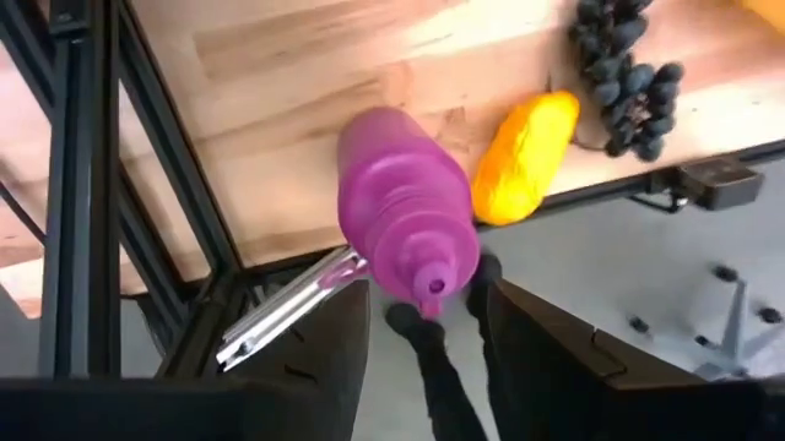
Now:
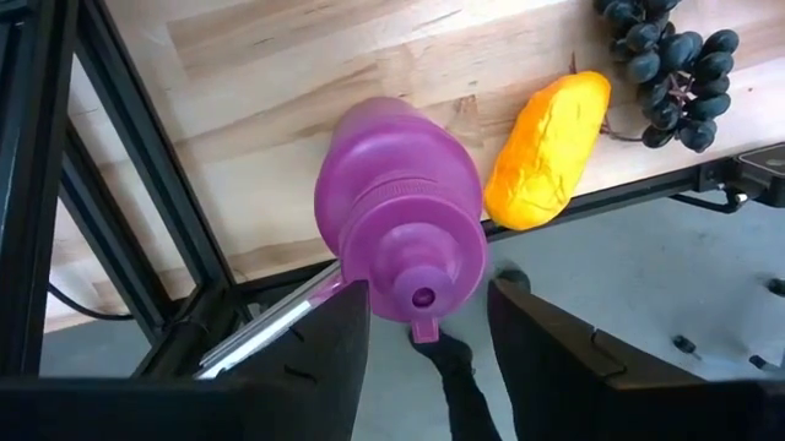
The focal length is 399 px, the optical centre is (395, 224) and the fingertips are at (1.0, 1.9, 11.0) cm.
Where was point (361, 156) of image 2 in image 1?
[378, 172]
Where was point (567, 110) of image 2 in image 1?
[542, 126]
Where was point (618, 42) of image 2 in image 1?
[586, 70]
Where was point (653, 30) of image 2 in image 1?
[614, 63]
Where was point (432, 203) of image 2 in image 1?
[442, 214]
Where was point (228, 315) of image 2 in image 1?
[240, 295]
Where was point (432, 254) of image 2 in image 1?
[440, 253]
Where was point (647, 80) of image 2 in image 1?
[608, 104]
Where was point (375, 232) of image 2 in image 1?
[396, 237]
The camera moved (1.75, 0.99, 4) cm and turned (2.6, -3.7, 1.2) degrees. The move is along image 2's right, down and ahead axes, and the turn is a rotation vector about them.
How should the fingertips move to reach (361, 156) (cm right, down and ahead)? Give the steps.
Match in image 1: (378, 172)
Lens distortion: small
With the camera's turn undone = (378, 172) rotated by (-2.6, 3.7, -1.2) degrees = (403, 190)
Disparity in x = 403 - 361 = 42 px
Pixels from centre = 403 - 395 = 8 px
Depth = (focal length * move right - pixels from centre * move ahead) / disparity = (399 * 1.75 - 8 * 4) / 42 = (698.25 - 32) / 42 = 666.25 / 42 = 15.9 cm
Right of the camera = (x - centre x) * depth / focal length = (361 - 395) * 15.9 / 399 = -1.4 cm
Down from the camera = (y - centre y) * depth / focal length = (156 - 224) * 15.9 / 399 = -2.7 cm
Offset = (right, down, depth) - fingertips = (-1.4, -2.7, 15.9) - (1.0, 1.9, 11.0) = (-2.4, -4.6, 4.9) cm
If I closed now, would that point be between the fingertips? no
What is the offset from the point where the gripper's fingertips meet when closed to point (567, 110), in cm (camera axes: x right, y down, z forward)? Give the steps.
Match in image 1: (542, 126)
Lens distortion: small
With the camera's turn undone = (542, 126) rotated by (-2.6, 3.7, -1.2) degrees = (568, 139)
Disparity in y = 139 - 110 = 29 px
Pixels from centre = 139 - 224 = -85 px
Depth = (focal length * move down - pixels from centre * move ahead) / disparity = (399 * 0.99 - (-85) * 4) / 29 = (395.01 - (-340)) / 29 = 735.01 / 29 = 25.3 cm
Right of the camera = (x - centre x) * depth / focal length = (567 - 395) * 25.3 / 399 = 10.9 cm
Down from the camera = (y - centre y) * depth / focal length = (110 - 224) * 25.3 / 399 = -7.2 cm
Offset = (right, down, depth) - fingertips = (10.9, -7.2, 25.3) - (1.0, 1.9, 11.0) = (9.9, -9.1, 14.3) cm
If I closed now, would that point be between the fingertips? no
